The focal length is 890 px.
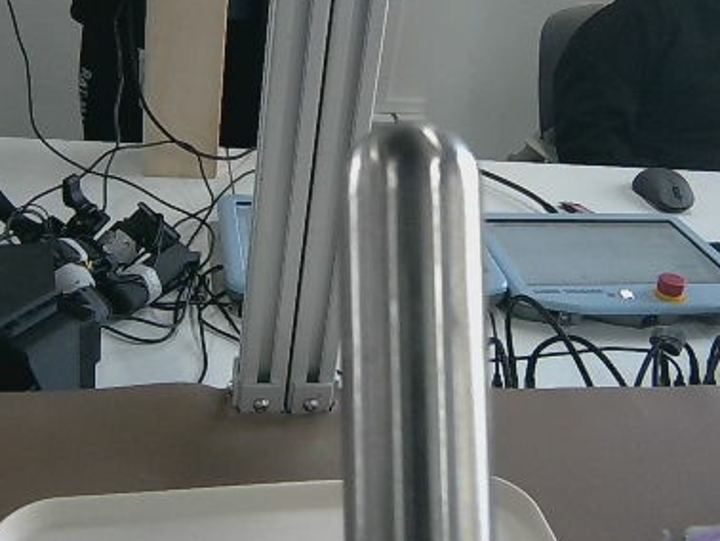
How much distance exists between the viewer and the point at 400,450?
0.318 ft

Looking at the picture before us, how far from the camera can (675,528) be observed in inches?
21.68

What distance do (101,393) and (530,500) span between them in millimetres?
279

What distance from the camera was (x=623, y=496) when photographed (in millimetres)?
571

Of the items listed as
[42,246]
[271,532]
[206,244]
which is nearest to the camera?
[271,532]

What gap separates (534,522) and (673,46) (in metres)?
1.308

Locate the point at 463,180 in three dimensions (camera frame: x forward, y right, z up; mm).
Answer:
(105, 12, 11)

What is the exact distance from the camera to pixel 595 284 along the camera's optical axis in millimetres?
987

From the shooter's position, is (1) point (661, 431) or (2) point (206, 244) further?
(2) point (206, 244)

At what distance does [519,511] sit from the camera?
536mm

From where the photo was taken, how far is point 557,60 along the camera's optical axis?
1.824 metres

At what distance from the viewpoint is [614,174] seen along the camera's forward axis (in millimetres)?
1380

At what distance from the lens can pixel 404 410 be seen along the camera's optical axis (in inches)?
3.84

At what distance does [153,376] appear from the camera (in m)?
0.786

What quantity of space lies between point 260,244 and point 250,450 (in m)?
0.129

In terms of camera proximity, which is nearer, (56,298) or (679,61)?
(56,298)

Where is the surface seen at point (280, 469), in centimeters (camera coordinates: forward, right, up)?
(54.5, -4.8, -12.0)

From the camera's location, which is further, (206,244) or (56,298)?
(206,244)

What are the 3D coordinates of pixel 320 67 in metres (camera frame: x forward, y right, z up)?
(0.476, -0.021, 0.110)

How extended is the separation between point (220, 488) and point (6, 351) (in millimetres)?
199

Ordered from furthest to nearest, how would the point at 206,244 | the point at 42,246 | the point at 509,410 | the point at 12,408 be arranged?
the point at 206,244 → the point at 42,246 → the point at 509,410 → the point at 12,408

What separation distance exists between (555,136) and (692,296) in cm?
86.8

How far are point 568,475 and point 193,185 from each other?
688 mm
